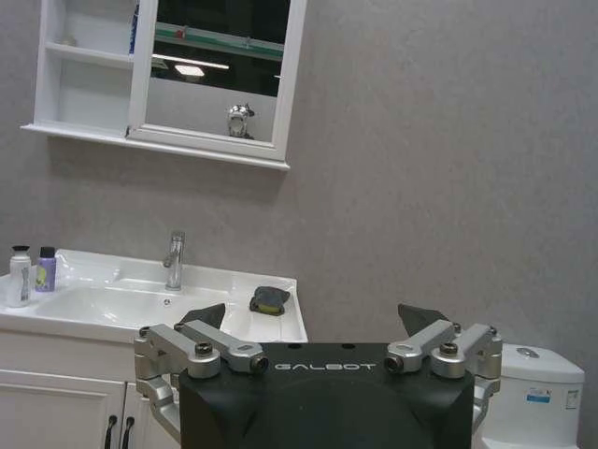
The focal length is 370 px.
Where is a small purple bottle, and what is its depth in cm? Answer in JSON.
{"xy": [46, 269], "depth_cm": 93.3}
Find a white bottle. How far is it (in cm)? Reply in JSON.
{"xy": [19, 275], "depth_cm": 82.7}
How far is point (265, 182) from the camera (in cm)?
114.7
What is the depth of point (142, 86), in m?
1.010
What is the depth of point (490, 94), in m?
1.125
